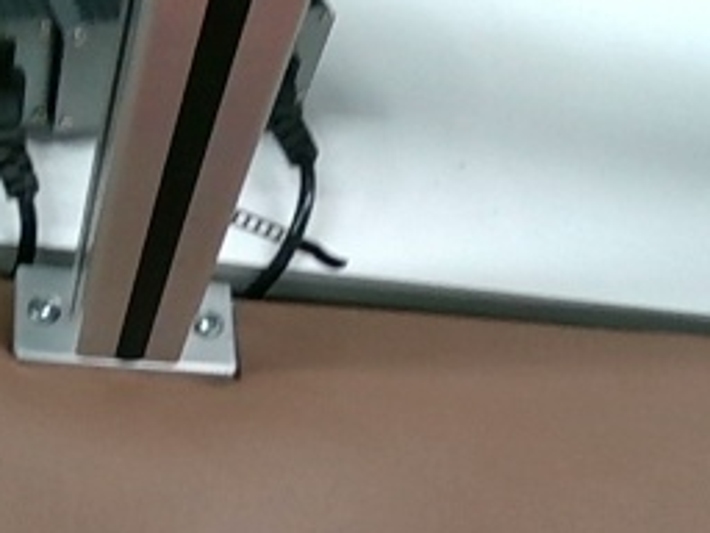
<question>Depth-wise, how much farther is pixel column 445, row 167 than pixel column 320, row 420 in m? Roughly is fine.</question>
<answer>0.13 m</answer>
<question>please estimate depth for pixel column 73, row 301
In m, please. Roughly is fine.</question>
<answer>0.37 m</answer>
<question>If I'm looking through this camera, how far away is pixel column 239, row 342 in m? Roughly is fine.</question>
<answer>0.41 m</answer>
<question>depth of pixel column 309, row 514
In m, please. Roughly is fine.</question>
<answer>0.37 m</answer>
<question>Camera distance of pixel column 339, row 512 in m? Roughly is fine.</question>
<answer>0.38 m</answer>
<question>What's the z-distance of pixel column 20, row 514 from the camera in m? Roughly is fine.</question>
<answer>0.34 m</answer>
